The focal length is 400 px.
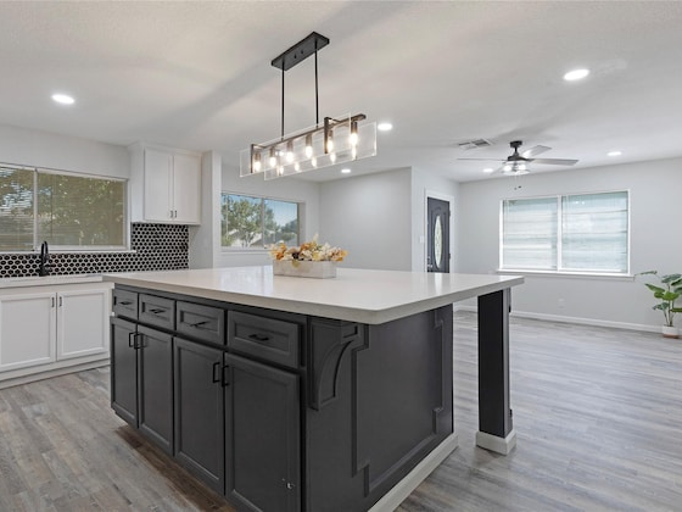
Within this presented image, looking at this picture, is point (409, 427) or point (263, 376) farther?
point (409, 427)

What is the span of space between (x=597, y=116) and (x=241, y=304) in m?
3.62

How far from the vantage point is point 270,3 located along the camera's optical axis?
187 centimetres

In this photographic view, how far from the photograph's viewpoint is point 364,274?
2.54 meters

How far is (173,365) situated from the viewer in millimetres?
1970

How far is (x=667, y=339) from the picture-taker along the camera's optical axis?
5.10 metres

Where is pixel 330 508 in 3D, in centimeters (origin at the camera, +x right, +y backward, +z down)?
(-4, -149, 95)

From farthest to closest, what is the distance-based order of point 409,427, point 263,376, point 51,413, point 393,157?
point 393,157 → point 51,413 → point 409,427 → point 263,376

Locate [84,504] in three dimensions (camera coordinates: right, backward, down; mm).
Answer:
(-1169, -1753, 1129)

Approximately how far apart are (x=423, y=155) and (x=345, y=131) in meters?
3.07

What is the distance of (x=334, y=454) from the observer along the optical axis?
1.51 meters

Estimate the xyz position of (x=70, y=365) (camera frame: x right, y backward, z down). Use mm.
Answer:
(-2524, -3574, 1014)

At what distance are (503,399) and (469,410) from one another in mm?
690

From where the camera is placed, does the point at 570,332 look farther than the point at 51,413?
Yes

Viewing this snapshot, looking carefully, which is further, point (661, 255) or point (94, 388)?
point (661, 255)

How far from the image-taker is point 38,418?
8.58 feet

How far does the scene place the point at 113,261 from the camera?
4291 mm

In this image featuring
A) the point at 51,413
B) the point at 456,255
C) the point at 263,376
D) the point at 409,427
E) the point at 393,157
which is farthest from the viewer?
the point at 456,255

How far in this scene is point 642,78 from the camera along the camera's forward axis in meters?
2.81

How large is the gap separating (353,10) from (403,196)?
13.0ft

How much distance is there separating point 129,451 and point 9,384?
190 cm

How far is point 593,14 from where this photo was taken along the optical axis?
2.04 m

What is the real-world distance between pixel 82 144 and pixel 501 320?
4279 millimetres
